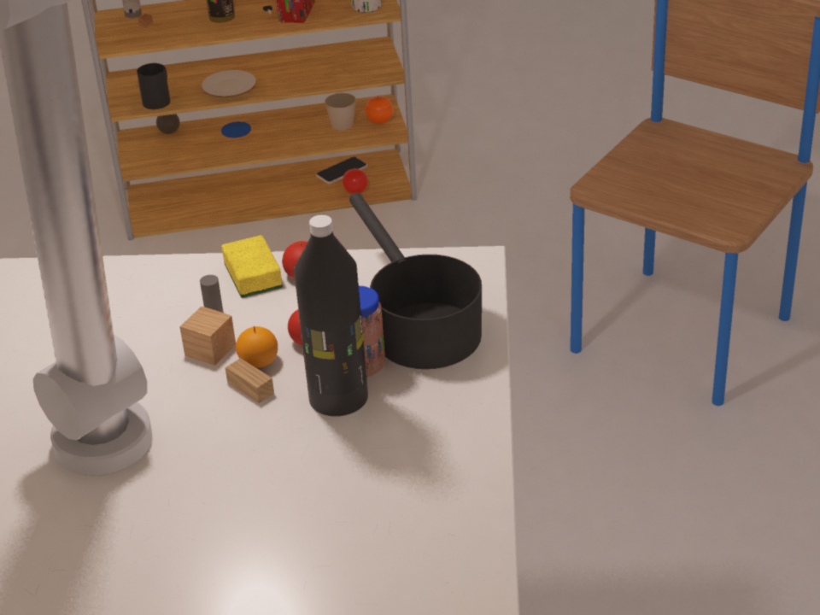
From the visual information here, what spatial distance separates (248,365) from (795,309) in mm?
1969

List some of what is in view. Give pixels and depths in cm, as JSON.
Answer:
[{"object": "bottle", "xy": [330, 323], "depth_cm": 209.6}, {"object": "cylinder", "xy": [211, 292], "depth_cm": 236.9}]

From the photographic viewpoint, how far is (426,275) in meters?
2.371

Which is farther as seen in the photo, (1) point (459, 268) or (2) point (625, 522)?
(2) point (625, 522)

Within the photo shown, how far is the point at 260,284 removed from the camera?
8.008 feet

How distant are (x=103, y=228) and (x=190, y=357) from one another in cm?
203.2

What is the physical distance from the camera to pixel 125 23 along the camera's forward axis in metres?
4.023

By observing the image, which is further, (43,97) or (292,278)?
(292,278)

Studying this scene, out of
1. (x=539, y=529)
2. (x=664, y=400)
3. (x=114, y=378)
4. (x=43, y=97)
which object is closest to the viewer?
(x=43, y=97)

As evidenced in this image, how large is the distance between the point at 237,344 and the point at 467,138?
2.395 m

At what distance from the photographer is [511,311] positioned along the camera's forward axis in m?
3.859

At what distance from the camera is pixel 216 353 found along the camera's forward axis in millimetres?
2300

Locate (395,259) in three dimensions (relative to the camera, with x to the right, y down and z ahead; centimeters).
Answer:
(-2.2, -7.5, 234.7)

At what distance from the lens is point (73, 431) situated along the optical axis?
2077 millimetres

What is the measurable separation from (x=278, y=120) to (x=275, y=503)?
2403mm

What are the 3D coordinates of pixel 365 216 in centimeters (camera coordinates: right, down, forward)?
(-7.2, -14.5, 241.4)

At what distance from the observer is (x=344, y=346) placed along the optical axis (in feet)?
6.976

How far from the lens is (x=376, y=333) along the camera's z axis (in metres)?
2.225
